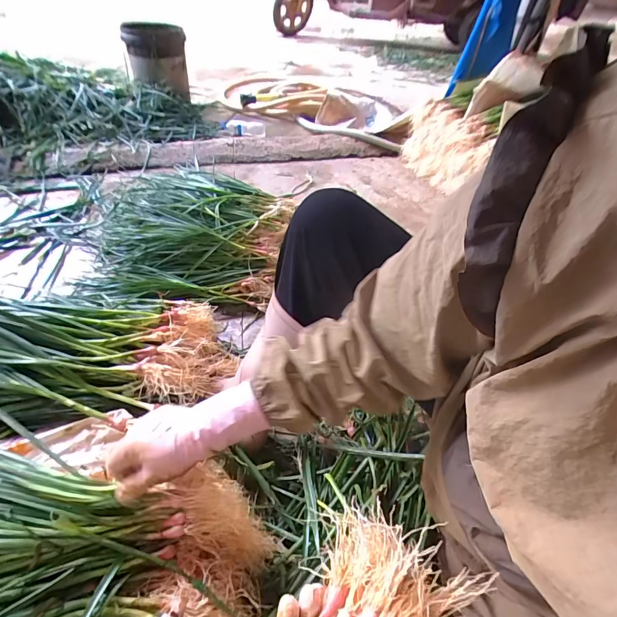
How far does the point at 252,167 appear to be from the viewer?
4.925 ft

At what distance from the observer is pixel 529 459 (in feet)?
0.752

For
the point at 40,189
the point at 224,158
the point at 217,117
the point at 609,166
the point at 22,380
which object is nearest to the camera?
the point at 609,166

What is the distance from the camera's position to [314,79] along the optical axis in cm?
192.3

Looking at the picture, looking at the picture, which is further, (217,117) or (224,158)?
(217,117)

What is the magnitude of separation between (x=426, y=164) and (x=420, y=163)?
0.027 m

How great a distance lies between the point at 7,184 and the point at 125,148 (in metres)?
0.406

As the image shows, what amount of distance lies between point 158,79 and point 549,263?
186.4 centimetres

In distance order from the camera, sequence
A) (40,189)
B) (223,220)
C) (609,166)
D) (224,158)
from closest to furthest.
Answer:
(609,166) → (223,220) → (40,189) → (224,158)

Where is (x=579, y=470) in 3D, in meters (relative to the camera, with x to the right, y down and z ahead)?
(0.154, 0.092, 0.211)

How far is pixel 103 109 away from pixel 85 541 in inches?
61.46

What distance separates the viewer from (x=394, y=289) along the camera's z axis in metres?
0.343

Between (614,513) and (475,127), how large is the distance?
1438mm

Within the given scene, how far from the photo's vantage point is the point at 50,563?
0.428m

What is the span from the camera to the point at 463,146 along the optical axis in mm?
1320

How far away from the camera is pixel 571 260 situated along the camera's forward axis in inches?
6.79

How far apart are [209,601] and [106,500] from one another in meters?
0.172

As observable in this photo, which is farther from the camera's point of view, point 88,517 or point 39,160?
point 39,160

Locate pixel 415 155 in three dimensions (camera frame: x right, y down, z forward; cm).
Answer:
(45.9, -65.6, 159.1)

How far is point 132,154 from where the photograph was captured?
4.635ft

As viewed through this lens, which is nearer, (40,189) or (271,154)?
(40,189)

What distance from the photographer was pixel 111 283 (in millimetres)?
973

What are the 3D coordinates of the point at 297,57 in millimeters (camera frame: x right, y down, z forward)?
(-65, -1502, 2222)
